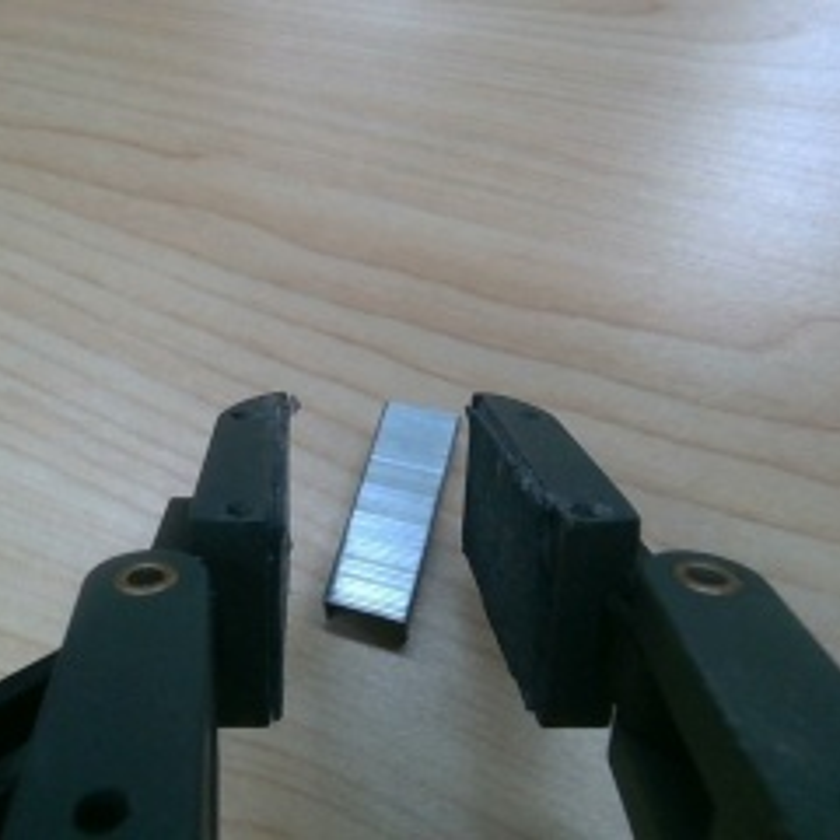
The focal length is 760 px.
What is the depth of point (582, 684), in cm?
7.4
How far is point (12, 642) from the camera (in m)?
0.118
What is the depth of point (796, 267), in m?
0.145
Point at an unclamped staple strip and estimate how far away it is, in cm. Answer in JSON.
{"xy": [393, 512], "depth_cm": 11.6}
